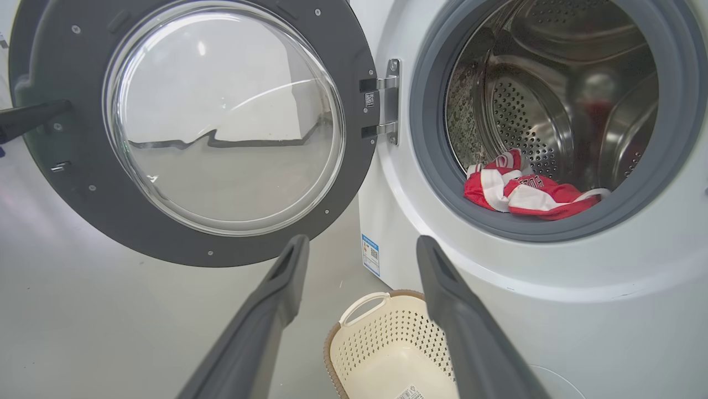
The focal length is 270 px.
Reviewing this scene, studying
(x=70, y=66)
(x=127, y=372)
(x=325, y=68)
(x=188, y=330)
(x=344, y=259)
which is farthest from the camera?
(x=344, y=259)

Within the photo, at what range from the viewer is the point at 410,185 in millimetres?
511

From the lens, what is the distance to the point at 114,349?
0.57 m

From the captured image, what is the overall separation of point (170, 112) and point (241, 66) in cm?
10.0

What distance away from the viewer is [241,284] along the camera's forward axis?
764 mm

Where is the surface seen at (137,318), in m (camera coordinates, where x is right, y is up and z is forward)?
(-0.528, -0.242, 0.645)

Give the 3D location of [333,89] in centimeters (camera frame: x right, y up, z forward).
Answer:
(-2.8, 18.7, 38.7)

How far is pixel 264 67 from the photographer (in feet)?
1.10

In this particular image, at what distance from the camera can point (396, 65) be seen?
0.43m

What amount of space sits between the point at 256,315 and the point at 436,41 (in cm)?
41.9

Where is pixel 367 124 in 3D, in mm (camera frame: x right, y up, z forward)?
(24, 159, 453)

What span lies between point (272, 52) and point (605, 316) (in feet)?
1.68

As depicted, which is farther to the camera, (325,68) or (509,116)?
(509,116)

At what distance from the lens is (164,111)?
1.013 feet

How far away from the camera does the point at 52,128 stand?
0.27m

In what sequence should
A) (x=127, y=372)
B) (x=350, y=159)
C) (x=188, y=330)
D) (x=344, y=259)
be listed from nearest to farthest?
1. (x=350, y=159)
2. (x=127, y=372)
3. (x=188, y=330)
4. (x=344, y=259)

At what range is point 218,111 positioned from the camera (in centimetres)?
33.3

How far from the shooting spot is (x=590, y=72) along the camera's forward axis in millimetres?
498

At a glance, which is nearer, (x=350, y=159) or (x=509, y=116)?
(x=350, y=159)

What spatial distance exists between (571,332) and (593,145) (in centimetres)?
40.7

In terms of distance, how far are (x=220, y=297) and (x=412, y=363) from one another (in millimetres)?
516

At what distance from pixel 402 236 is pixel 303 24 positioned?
393 millimetres

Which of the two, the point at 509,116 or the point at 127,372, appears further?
the point at 509,116
